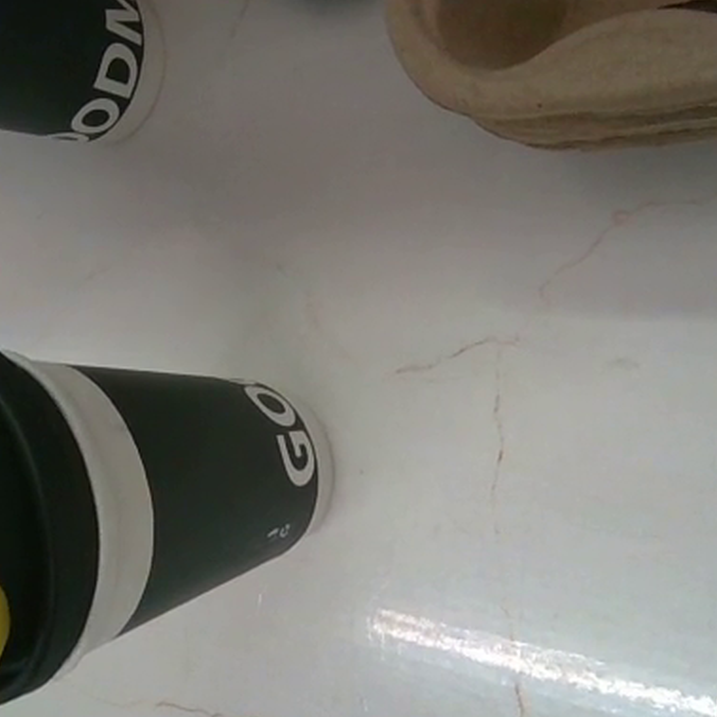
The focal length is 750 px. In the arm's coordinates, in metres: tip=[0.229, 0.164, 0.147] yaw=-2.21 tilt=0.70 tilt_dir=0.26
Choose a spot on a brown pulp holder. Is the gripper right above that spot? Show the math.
Brown pulp holder: at (653, 44)
Going straight down, the gripper lands at: (626, 512)
Error right in the picture ≈ 0.019 m
Error up in the picture ≈ 0.098 m
Picture right, in the arm's axes = (cos(yaw), sin(yaw)) = (cos(-2.21), sin(-2.21)) = (-0.597, -0.803)
Picture up, in the arm's axes = (-sin(yaw), cos(yaw)) = (0.803, -0.597)
Move = error right * picture right + error up * picture up = 0.019 * (-0.597, -0.803) + 0.098 * (0.803, -0.597) = (0.067, -0.074) m
Target = tip + move = (0.229, 0.164) + (0.067, -0.074) = (0.296, 0.090) m
Distance to move = sqrt(0.067^2 + (-0.074)^2) = 0.100 m
Lined up (within 0.02 m)? 0.100 >= 0.02, so no
